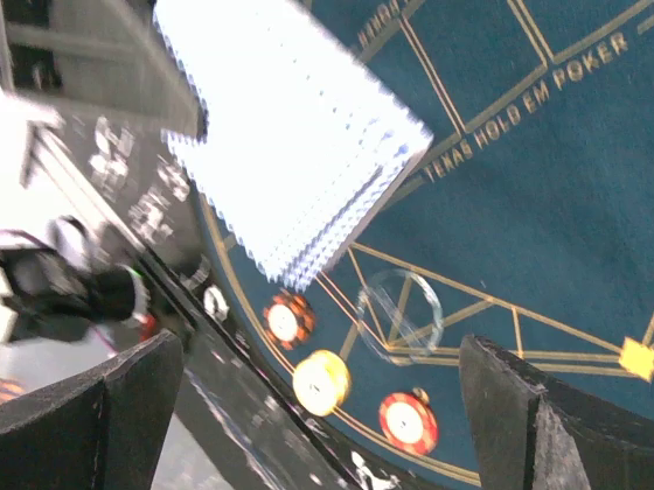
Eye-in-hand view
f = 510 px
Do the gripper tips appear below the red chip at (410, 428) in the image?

no

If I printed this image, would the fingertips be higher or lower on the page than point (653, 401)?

higher

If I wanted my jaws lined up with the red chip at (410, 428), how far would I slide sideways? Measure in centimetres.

5.4 cm right

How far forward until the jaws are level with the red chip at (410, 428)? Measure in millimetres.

~65 mm

